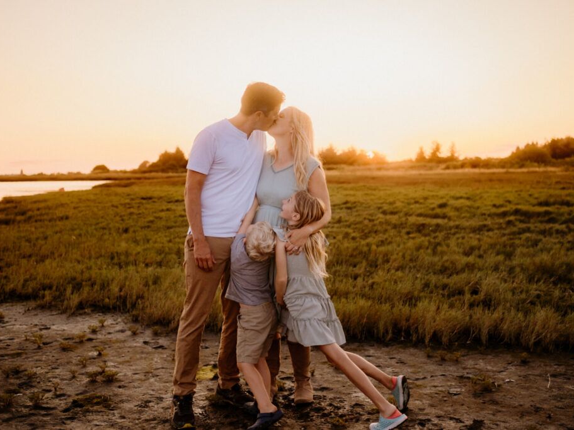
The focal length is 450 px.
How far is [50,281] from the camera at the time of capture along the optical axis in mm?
8495

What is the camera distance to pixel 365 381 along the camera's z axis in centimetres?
357

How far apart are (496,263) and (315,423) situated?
7743mm

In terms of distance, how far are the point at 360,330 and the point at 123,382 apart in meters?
3.07

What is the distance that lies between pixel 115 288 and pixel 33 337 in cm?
199

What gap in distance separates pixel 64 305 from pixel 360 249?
285 inches

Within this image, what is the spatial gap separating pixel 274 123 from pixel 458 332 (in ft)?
12.8

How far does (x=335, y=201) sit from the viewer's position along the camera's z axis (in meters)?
24.2

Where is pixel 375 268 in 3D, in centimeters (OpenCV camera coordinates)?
(196, 118, 999)

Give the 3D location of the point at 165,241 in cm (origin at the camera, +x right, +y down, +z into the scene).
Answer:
(-372, 81, 1401)

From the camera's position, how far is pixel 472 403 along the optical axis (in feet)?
13.7

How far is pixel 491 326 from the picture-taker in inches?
235

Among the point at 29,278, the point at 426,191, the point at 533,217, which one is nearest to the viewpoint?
the point at 29,278

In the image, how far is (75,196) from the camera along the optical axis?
31509mm

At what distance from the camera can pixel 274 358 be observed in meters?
4.36

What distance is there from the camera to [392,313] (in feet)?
20.9

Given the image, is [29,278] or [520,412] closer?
[520,412]

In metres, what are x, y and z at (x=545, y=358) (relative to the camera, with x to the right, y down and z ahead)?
(3.05, 1.69, 5.30)

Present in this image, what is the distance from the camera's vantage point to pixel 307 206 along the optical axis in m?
3.76

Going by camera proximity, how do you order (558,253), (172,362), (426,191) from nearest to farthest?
(172,362), (558,253), (426,191)

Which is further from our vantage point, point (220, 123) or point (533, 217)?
point (533, 217)

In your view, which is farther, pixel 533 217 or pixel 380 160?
pixel 380 160

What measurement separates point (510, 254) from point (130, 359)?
9.56 metres
